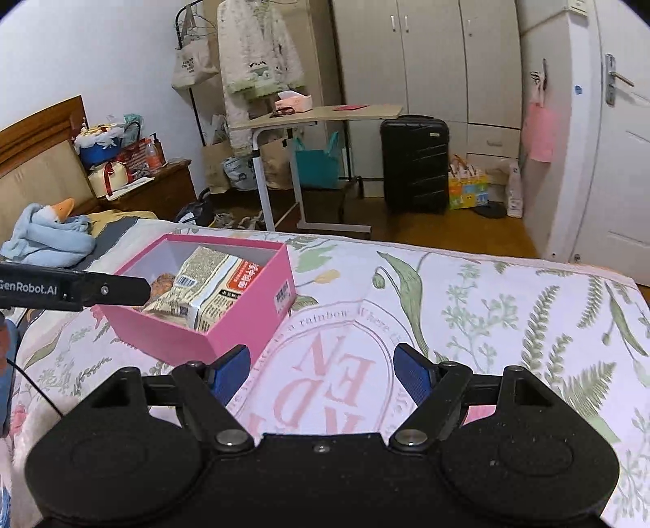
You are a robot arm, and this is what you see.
- point (520,264) depth (from camera) (centimeters): 50
- distance camera to point (480,169) (centimeters): 152
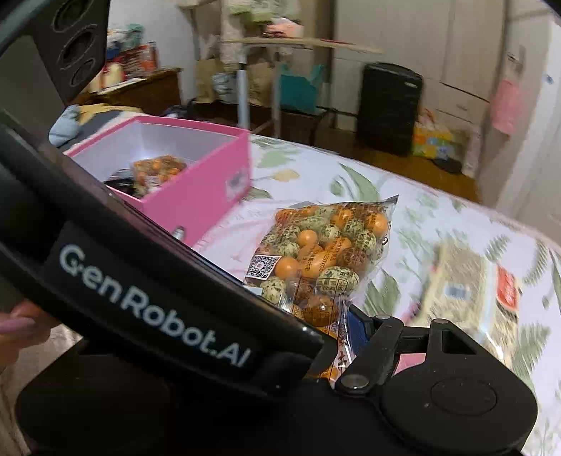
- point (389,72) depth (from camera) (centimeters): 116
- distance camera to point (207,173) (centimeters): 30
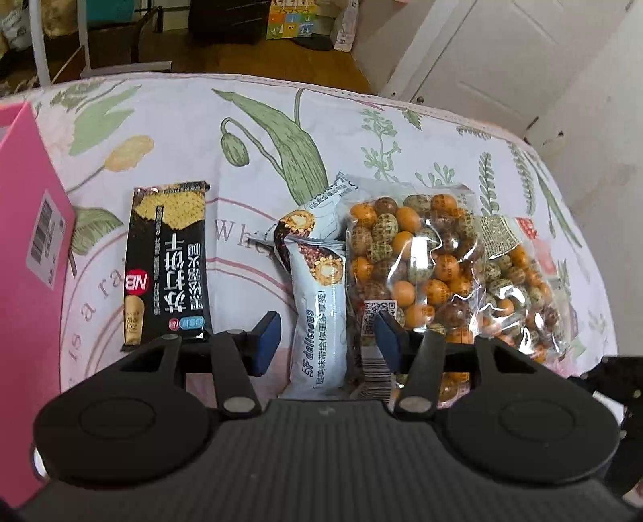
- point (87,206) depth (from camera) (centimeters): 17
- distance camera to point (178,243) (centimeters): 17
